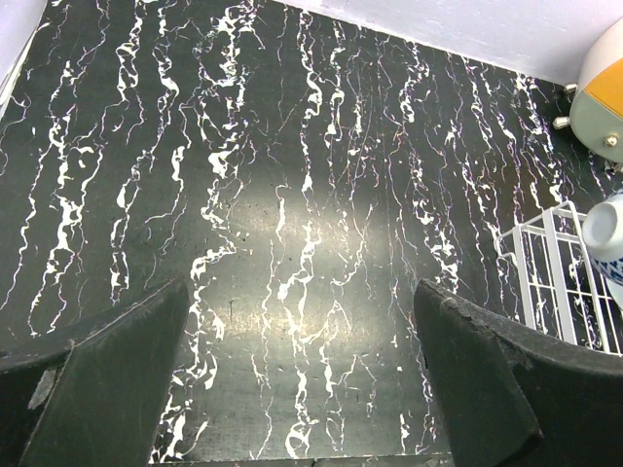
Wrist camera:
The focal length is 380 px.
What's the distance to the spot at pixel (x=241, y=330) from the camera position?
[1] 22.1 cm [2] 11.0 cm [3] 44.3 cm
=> 3
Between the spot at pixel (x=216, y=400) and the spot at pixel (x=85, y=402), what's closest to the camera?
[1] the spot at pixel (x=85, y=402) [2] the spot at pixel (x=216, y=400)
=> 1
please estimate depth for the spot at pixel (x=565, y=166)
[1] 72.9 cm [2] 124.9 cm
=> 1
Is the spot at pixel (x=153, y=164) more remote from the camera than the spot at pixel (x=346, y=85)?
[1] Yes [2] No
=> 2
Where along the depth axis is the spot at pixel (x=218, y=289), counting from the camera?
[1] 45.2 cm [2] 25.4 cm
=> 1
